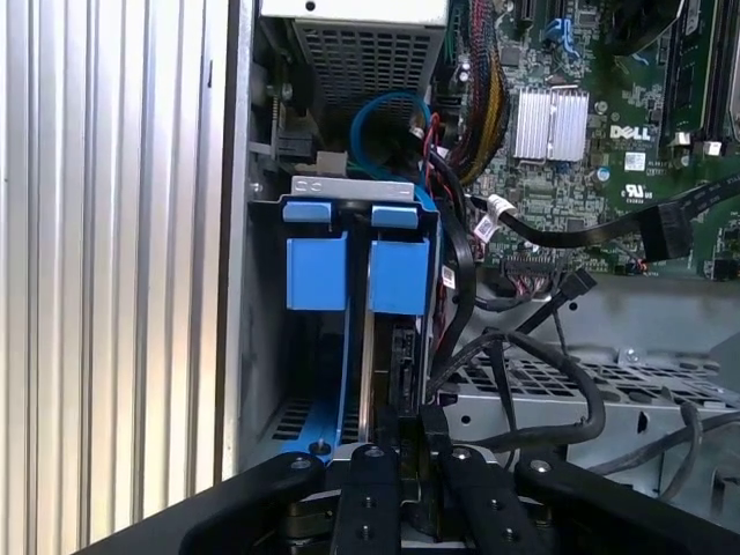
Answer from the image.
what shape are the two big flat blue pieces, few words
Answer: Roughly square
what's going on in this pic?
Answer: A black gripper is reaching into an open Dell computer case with blue plastic parts in a metal cage, loose cables and a green circuit board.
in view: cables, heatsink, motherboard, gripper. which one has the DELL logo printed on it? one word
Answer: Motherboard
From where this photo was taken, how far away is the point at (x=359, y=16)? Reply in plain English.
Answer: 14.9 cm or so.
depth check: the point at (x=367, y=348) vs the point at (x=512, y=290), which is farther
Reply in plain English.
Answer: Looks like the point at (x=512, y=290).
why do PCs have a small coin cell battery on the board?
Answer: It keeps the clock running and can preserve BIOS settings when the power is off.
